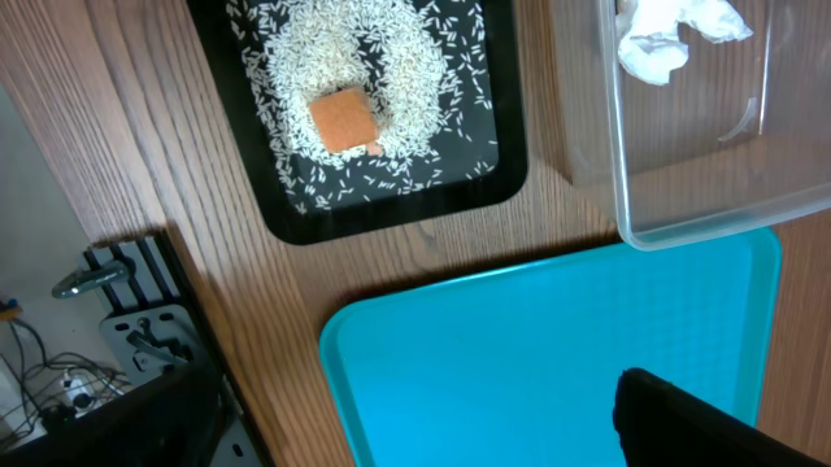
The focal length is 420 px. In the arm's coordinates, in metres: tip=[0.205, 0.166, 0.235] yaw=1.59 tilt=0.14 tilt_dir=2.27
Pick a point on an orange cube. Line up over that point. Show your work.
Orange cube: pixel (342, 114)
Where the gripper would land: (381, 165)
Error right in the picture ≈ -0.026 m
Error up in the picture ≈ 0.040 m
Picture right, in the arm's axes = (cos(yaw), sin(yaw)) = (cos(1.59), sin(1.59)) = (-0.019, 1.000)
Picture up, in the arm's axes = (-sin(yaw), cos(yaw)) = (-1.000, -0.019)
Move = error right × picture right + error up × picture up = -0.026 × (-0.019, 1.000) + 0.040 × (-1.000, -0.019) = (-0.040, -0.027) m
Target = tip + move = (0.205, 0.166) + (-0.040, -0.027) = (0.165, 0.139) m
Length of the move = √((-0.040)² + (-0.027)²) = 0.048 m
Already lined up (within 0.02 m)? 0.048 ≥ 0.02, so no
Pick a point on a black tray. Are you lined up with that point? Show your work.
Black tray: pixel (299, 228)
Where the gripper would land: (381, 165)
Error right in the picture ≈ -0.064 m
Error up in the picture ≈ -0.047 m
Picture right, in the arm's axes = (cos(yaw), sin(yaw)) = (cos(1.59), sin(1.59)) = (-0.019, 1.000)
Picture up, in the arm's axes = (-sin(yaw), cos(yaw)) = (-1.000, -0.019)
Move = error right × picture right + error up × picture up = -0.064 × (-0.019, 1.000) + (-0.047) × (-1.000, -0.019) = (0.048, -0.063) m
Target = tip + move = (0.205, 0.166) + (0.048, -0.063) = (0.253, 0.103) m
Length of the move = √(0.048² + (-0.063)²) = 0.079 m
Lined up (within 0.02 m)? 0.079 ≥ 0.02, so no
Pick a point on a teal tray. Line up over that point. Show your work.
Teal tray: pixel (477, 361)
Where the gripper would land: (381, 165)
Error right in the picture ≈ 0.086 m
Error up in the picture ≈ -0.186 m
Picture right, in the arm's axes = (cos(yaw), sin(yaw)) = (cos(1.59), sin(1.59)) = (-0.019, 1.000)
Picture up, in the arm's axes = (-sin(yaw), cos(yaw)) = (-1.000, -0.019)
Move = error right × picture right + error up × picture up = 0.086 × (-0.019, 1.000) + (-0.186) × (-1.000, -0.019) = (0.184, 0.090) m
Target = tip + move = (0.205, 0.166) + (0.184, 0.090) = (0.389, 0.256) m
Length of the move = √(0.184² + 0.090²) = 0.205 m
Already lined up (within 0.02 m)? 0.205 ≥ 0.02, so no
